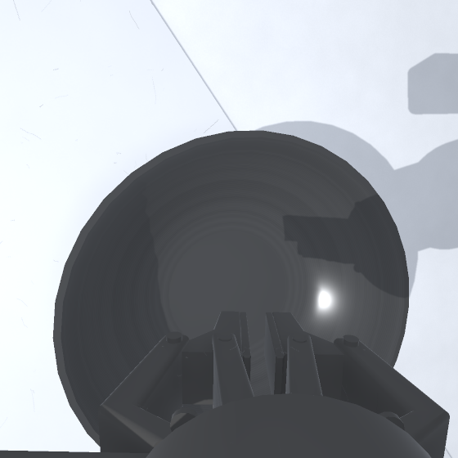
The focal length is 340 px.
(1) How far away along the pointing direction is the bowl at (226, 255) from the gripper fingertips?
Solution: 3.3 in.
(2) How far away along the pointing direction is pixel (235, 199) from the gripper fingertips?
Solution: 3.1 in.
(3) How far away along the pointing direction is pixel (329, 324) from the gripper fingertips?
Solution: 3.3 in.
